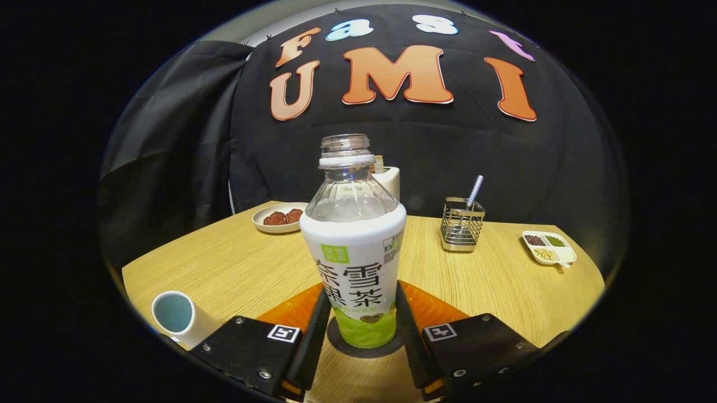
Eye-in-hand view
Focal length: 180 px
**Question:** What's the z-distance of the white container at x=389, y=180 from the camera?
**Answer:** 286 mm or so.

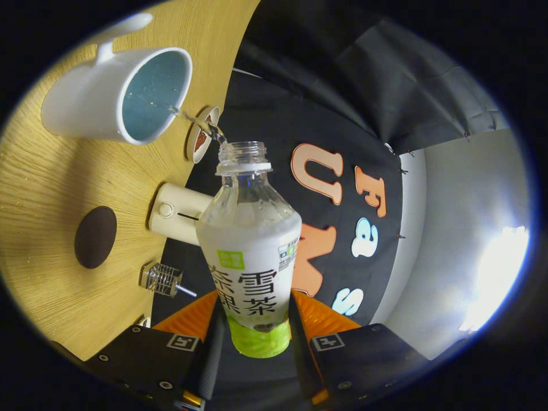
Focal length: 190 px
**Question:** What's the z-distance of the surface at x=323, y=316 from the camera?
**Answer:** 94 mm or so.

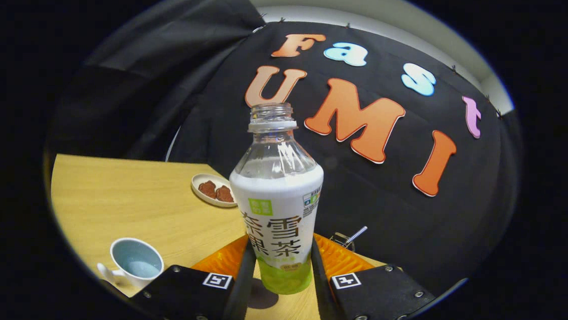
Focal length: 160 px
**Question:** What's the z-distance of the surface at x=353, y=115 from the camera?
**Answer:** 562 mm or so.

